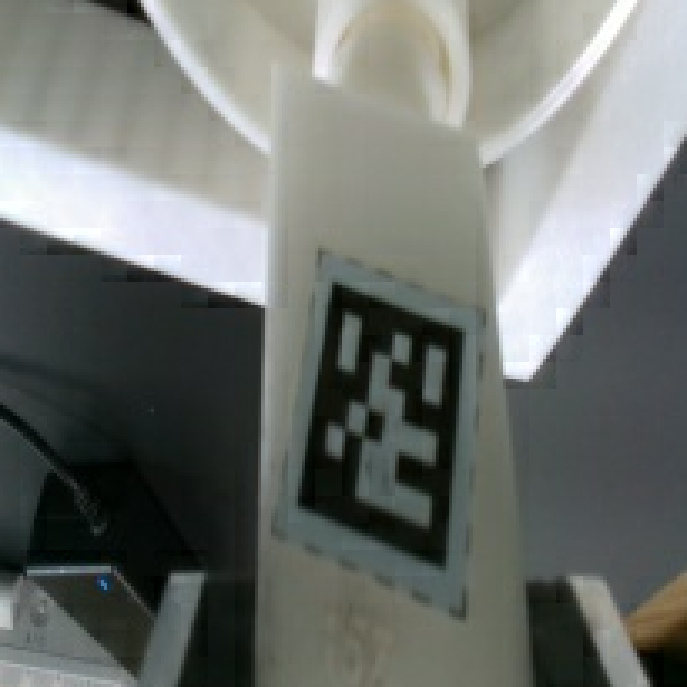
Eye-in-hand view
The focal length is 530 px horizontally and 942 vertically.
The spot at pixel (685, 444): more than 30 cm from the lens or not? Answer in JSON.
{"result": false}
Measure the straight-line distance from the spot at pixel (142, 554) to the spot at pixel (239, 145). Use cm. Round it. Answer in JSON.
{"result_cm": 18}
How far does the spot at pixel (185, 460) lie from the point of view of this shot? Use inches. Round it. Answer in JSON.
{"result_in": 10}
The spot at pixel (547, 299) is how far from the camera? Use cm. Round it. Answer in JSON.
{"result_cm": 14}
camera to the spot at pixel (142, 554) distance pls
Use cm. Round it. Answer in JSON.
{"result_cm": 27}
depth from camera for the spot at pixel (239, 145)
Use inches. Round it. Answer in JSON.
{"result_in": 5}
